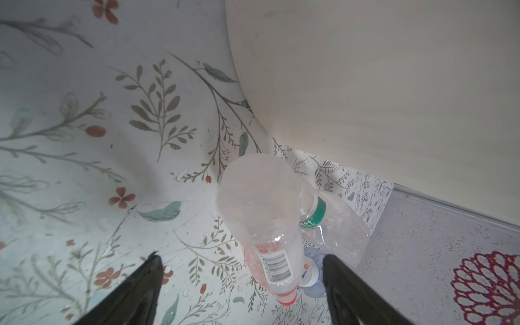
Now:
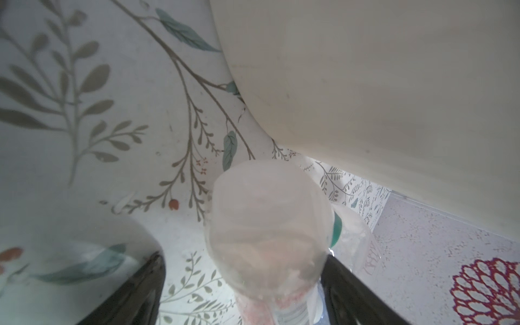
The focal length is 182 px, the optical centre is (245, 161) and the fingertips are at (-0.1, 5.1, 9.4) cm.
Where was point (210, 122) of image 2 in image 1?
[231, 126]
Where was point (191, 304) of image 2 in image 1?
[216, 255]
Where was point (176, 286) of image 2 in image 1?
[208, 239]
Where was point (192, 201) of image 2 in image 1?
[219, 178]
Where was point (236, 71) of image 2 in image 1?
[247, 93]
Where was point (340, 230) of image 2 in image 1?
[325, 210]
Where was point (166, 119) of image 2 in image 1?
[206, 125]
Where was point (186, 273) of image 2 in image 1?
[214, 230]
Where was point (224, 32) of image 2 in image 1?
[240, 72]
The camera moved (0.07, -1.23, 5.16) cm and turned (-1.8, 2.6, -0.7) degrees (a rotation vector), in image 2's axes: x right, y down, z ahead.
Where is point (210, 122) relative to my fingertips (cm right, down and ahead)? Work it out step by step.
Same point in image 1: (231, 126)
Lens distortion: small
Without the rotation = (231, 126) rotated by (1.8, -2.6, 0.7) degrees = (223, 120)
Shift in x = 223 - 210 = 13 px
Pixels from centre = 223 - 245 = -22 px
Depth = (focal length * move right - pixels from centre * move ahead) / shift = (182 * 0.07 - (-22) * 5.16) / 13 = (12.74 - (-113.52)) / 13 = 126.26 / 13 = 9.7 cm
Right of the camera = (x - centre x) * depth / focal length = (210 - 245) * 9.7 / 182 = -1.9 cm
Down from the camera = (y - centre y) * depth / focal length = (122 - 161) * 9.7 / 182 = -2.1 cm
From the fingertips = (right, down, depth) - fingertips = (-1.9, -2.1, 9.7) - (-0.1, 5.1, 9.4) = (-1.8, -7.2, 0.3) cm
Between the fingers? no
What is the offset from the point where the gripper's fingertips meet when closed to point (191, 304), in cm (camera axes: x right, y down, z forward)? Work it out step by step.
Same point in image 1: (216, 255)
Lens distortion: small
Without the rotation = (216, 255) rotated by (1.8, -2.6, 0.7) degrees = (207, 248)
Shift in y = 248 - 304 = -56 px
Pixels from centre = 248 - 161 = 87 px
Depth = (focal length * move down - pixels from centre * move ahead) / shift = (182 * (-1.23) - 87 * 5.16) / (-56) = (-223.86 - 448.92) / (-56) = -672.78 / (-56) = 12.0 cm
Right of the camera: about -3.5 cm
Down from the camera: about 8.8 cm
From the fingertips = (right, down, depth) - fingertips = (-3.5, 8.8, 12.0) - (-0.1, 5.1, 9.4) = (-3.4, 3.7, 2.6) cm
Between the fingers? no
